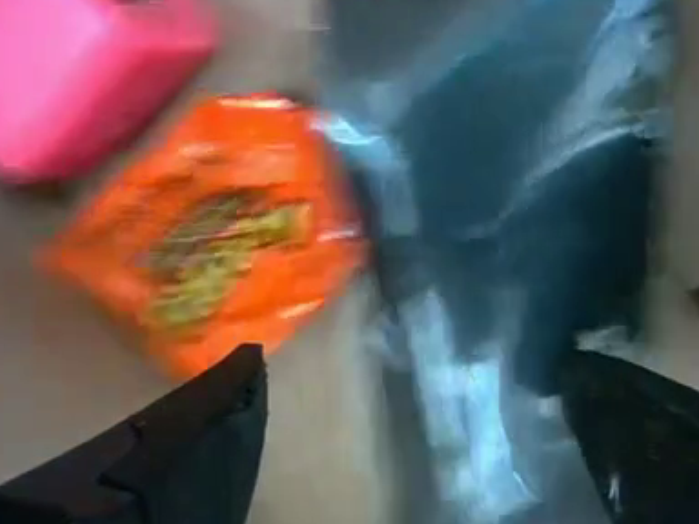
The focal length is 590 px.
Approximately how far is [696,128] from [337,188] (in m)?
0.068

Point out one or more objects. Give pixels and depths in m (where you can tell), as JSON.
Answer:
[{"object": "glossy dark foil bag", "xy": [517, 221]}, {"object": "smooth pink cube", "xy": [46, 48]}, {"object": "crinkly orange packet", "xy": [210, 230], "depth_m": 0.137}]

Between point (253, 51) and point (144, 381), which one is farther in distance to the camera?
point (144, 381)

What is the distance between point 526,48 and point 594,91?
14 mm

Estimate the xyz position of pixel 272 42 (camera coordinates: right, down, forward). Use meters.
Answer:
(-0.016, -0.045, 0.124)

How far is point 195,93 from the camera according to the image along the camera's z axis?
133 mm

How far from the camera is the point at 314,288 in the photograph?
133 mm

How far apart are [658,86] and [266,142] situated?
76 millimetres

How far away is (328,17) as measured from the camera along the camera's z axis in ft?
0.385

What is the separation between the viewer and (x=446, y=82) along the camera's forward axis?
109 mm

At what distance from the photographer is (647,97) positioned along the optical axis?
10.1 centimetres

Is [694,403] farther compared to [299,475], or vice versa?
[299,475]

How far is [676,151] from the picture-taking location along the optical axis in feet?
0.346

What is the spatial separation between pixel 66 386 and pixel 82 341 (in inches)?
0.72

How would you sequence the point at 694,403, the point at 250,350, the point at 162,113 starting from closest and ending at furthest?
the point at 694,403 < the point at 250,350 < the point at 162,113

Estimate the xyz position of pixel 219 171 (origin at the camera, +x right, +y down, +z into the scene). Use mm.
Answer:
(-28, -20, 131)

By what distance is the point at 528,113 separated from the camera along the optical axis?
0.346 ft

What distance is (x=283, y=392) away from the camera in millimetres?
149
